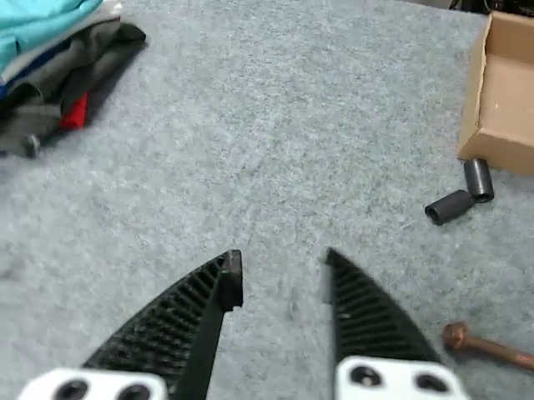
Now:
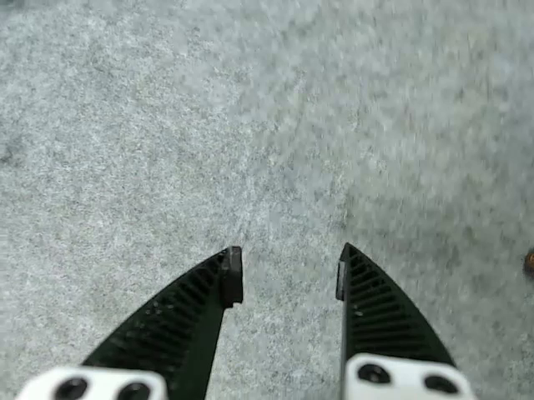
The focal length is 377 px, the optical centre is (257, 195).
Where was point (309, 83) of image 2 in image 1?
[260, 207]
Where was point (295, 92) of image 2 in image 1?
[250, 213]
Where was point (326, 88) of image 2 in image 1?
[274, 210]
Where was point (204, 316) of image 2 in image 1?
on the gripper
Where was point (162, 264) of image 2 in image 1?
hidden
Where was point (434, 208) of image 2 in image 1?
hidden
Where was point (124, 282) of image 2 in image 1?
hidden
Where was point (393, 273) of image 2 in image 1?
hidden
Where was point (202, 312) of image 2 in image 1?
on the gripper
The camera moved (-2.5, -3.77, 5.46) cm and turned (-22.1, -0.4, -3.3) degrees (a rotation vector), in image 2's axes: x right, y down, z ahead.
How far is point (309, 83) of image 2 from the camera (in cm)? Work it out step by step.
Same point in image 1: (260, 207)
Lens distortion: small
With the camera's turn undone = (260, 207) rotated by (22.1, 0.4, 3.3) degrees = (267, 56)
Shift in x = 267 - 309 = -42 px
Pixels from centre = 267 - 257 = 10 px
Depth = (focal length * move right - pixels from centre * move ahead) / shift = (377 * (-2.5) - 10 * 5.46) / (-42) = (-942.5 - 54.6) / (-42) = -997.1 / (-42) = 23.7 cm
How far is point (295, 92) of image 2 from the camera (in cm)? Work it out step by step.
Same point in image 1: (250, 213)
Lens distortion: small
With the camera's turn undone = (250, 213) rotated by (22.1, 0.4, 3.3) degrees = (256, 62)
Shift in x = 256 - 295 = -39 px
Pixels from centre = 256 - 257 = -1 px
Depth = (focal length * move right - pixels from centre * move ahead) / shift = (377 * (-2.5) - (-1) * 5.46) / (-39) = (-942.5 - (-5.46)) / (-39) = -937.04 / (-39) = 24.0 cm
